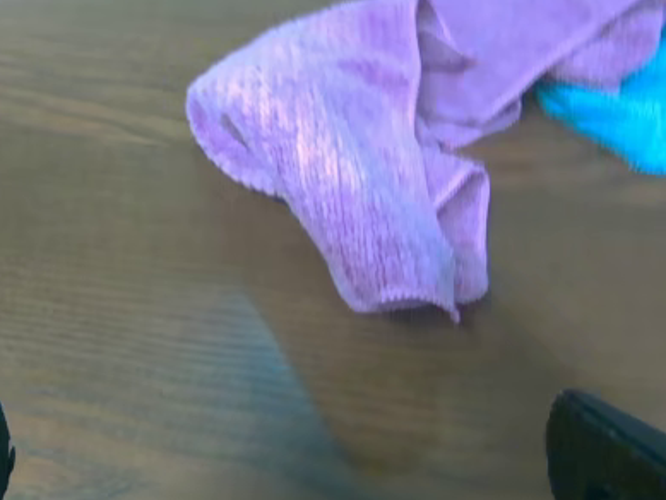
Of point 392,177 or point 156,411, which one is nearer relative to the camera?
point 156,411

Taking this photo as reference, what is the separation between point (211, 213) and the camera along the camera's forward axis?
0.919 ft

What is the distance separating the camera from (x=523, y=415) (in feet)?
0.783

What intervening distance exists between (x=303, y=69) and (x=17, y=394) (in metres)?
0.190

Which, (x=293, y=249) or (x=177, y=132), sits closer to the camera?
(x=293, y=249)

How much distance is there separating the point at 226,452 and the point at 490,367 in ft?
0.386

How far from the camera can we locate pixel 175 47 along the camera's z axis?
36.4 cm

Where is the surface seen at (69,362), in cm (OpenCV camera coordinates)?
(-11.0, 4.7, 22.2)

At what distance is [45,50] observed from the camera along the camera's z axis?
34.5 cm

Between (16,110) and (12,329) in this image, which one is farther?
(16,110)

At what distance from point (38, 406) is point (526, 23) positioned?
12.48 inches

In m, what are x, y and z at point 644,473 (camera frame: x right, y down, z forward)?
(0.039, 0.028, 0.075)

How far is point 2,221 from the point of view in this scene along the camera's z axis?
0.259 metres

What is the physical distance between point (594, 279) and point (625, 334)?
30 millimetres

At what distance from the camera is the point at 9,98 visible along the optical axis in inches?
12.31

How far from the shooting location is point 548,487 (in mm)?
222

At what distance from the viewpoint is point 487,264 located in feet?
0.887

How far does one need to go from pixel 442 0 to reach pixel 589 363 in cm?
24.5

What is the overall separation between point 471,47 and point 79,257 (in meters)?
0.254

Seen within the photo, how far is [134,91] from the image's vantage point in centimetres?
33.0

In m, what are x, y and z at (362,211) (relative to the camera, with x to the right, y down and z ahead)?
(0.010, -0.015, 0.213)

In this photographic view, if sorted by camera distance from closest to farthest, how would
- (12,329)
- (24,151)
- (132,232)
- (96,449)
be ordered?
1. (96,449)
2. (12,329)
3. (132,232)
4. (24,151)

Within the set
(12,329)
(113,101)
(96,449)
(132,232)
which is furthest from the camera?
(113,101)
